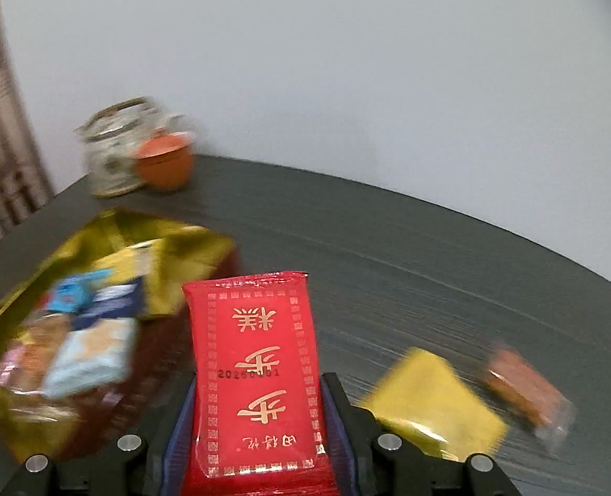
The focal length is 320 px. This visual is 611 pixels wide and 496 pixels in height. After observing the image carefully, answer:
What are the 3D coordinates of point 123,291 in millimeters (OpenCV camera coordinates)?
(-138, 30, 216)

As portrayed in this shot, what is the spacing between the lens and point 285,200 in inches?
16.12

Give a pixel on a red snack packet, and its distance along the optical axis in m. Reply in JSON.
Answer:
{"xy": [257, 388], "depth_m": 0.101}

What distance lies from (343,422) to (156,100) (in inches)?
23.40

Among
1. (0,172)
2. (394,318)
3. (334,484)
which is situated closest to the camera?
(334,484)

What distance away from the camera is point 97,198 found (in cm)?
43.9

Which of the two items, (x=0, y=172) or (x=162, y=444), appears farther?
(x=0, y=172)

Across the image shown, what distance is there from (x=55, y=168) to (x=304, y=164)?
82.4cm

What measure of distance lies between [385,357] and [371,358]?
0.012m

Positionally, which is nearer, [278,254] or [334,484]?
[334,484]

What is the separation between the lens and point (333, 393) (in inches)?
3.71

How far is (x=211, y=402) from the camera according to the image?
0.095 m

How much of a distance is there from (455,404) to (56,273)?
37.0 cm

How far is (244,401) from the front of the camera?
3.83 inches

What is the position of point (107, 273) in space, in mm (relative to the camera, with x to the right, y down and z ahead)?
(-174, 18, 247)

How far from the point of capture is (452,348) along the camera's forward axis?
0.789 ft

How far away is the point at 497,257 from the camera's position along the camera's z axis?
337 mm

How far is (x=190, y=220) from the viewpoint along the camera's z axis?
0.374 metres

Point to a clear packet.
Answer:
(528, 393)

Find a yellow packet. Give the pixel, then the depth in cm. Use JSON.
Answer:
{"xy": [433, 404], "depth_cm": 18.3}
